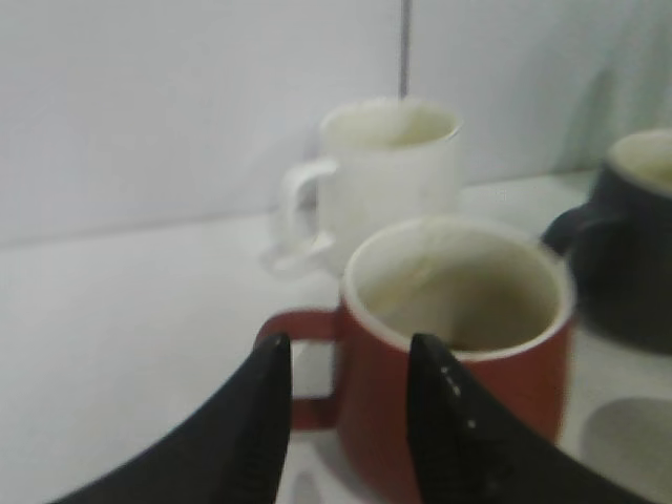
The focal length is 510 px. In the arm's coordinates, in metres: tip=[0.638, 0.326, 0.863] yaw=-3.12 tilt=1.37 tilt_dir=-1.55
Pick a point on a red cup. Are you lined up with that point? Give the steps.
Red cup: at (475, 284)
Spot straight below the gripper: below the image
Offset right in the image: about 0.054 m
Offset up in the image: about 0.088 m
Image right, in the arm's axes = (cos(yaw), sin(yaw)) = (cos(-3.12), sin(-3.12)) = (-1.000, -0.022)
Image up, in the arm's axes = (-sin(yaw), cos(yaw)) = (0.022, -1.000)
Move = offset right * image right + offset up * image up = 0.054 * (-1.000, -0.022) + 0.088 * (0.022, -1.000) = (-0.052, -0.089) m
Goal = tip + move = (0.638, 0.326) + (-0.052, -0.089) = (0.586, 0.237) m
Length of the move = sqrt((-0.052)^2 + (-0.089)^2) = 0.103 m
Lined up (within 0.02 m)? 0.103 >= 0.02, so no
